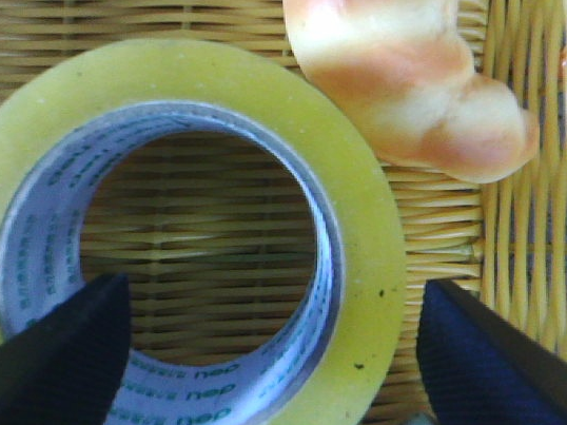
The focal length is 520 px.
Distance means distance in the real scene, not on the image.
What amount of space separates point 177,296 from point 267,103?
83 millimetres

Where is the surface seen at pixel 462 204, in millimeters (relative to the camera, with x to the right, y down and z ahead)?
(59, -3, 174)

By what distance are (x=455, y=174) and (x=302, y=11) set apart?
0.206ft

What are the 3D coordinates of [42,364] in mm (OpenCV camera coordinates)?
(-35, 22, 77)

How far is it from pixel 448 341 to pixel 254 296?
3.27 inches

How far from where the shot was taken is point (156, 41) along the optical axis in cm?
11.8

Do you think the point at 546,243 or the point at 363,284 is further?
the point at 546,243

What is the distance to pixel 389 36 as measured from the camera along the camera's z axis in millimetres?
135

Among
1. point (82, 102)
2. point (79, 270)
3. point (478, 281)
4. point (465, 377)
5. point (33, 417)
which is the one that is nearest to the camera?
point (33, 417)

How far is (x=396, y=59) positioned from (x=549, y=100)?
0.053 m

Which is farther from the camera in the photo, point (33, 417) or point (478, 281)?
point (478, 281)

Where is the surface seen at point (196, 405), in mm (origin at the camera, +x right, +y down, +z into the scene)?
(-23, 50, 138)

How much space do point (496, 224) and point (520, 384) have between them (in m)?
0.102

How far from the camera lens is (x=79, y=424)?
0.092 metres

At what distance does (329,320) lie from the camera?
12.3 cm

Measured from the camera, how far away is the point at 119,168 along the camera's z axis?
169 mm

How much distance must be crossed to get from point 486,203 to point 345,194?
73 millimetres

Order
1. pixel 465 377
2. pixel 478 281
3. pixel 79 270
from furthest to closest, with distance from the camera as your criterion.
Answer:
pixel 478 281, pixel 79 270, pixel 465 377

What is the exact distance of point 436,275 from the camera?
17.5 cm

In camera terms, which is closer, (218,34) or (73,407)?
(73,407)

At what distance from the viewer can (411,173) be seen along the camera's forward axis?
0.173m

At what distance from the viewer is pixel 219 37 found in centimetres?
17.0

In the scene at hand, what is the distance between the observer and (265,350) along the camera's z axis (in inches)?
6.34
